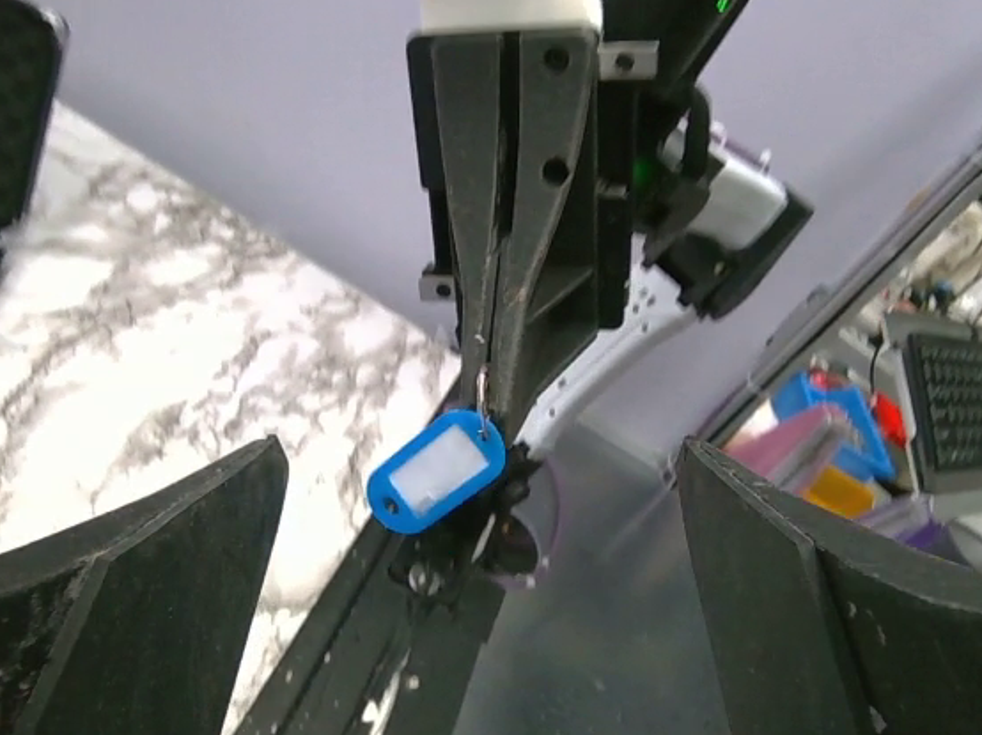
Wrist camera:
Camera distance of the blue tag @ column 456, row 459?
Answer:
Approximately 0.18 m.
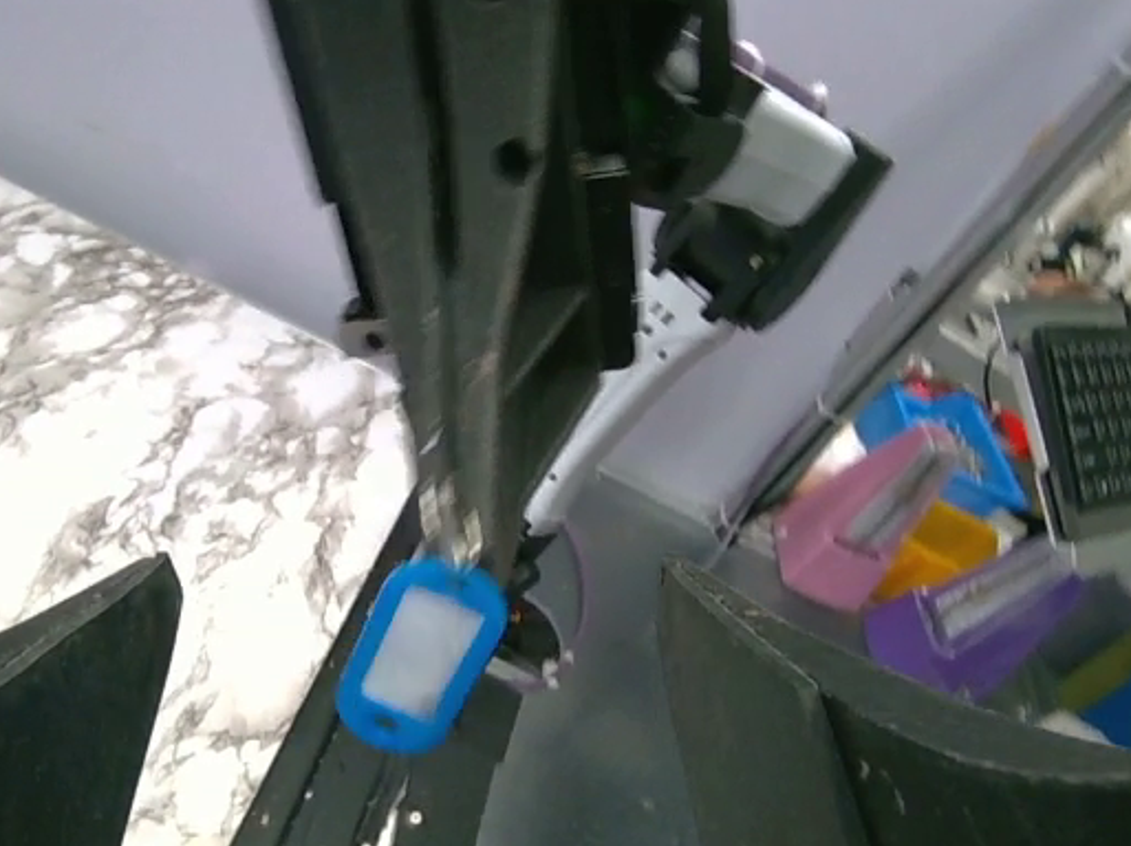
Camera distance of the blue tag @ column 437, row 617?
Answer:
Approximately 0.15 m.
